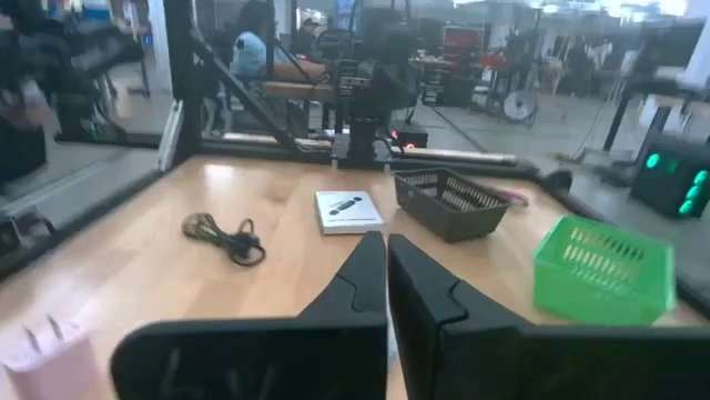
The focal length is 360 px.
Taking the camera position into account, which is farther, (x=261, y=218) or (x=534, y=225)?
(x=534, y=225)

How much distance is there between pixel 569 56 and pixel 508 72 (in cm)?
66.0

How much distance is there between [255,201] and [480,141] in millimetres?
3711

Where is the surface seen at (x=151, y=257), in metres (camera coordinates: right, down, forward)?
(-0.227, 0.065, 0.403)

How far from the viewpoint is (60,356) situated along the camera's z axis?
22.9 centimetres

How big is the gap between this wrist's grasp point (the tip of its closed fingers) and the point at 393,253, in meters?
0.02

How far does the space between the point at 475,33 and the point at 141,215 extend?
174.83 inches

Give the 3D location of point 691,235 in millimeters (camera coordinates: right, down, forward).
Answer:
(2584, 270, 2732)

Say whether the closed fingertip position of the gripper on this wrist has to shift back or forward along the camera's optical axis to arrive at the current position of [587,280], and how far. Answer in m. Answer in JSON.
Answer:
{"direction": "forward", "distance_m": 0.226}

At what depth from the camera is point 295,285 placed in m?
0.38

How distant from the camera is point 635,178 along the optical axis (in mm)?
3364

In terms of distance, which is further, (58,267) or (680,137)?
(680,137)

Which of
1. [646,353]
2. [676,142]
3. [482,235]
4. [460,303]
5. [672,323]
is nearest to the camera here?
[646,353]

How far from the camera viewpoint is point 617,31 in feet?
12.57

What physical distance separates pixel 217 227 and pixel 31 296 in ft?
0.61

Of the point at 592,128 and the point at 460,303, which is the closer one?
the point at 460,303

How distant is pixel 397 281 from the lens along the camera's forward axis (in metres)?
0.09

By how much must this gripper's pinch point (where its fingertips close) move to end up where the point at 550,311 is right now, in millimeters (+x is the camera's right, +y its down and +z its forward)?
(195, 98, 265)

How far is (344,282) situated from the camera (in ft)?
0.24

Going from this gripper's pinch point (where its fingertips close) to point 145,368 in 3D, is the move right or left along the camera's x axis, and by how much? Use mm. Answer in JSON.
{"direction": "left", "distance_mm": 31}

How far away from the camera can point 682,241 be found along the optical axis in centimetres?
260.0

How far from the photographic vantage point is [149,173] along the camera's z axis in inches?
24.39

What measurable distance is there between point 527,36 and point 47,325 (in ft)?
15.61

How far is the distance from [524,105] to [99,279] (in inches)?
184.60

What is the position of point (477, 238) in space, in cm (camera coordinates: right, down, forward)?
(17.6, 5.5, 51.1)

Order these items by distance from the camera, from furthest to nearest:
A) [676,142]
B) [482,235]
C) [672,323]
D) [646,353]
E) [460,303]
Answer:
1. [676,142]
2. [482,235]
3. [672,323]
4. [460,303]
5. [646,353]

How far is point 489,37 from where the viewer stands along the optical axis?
410.3 cm
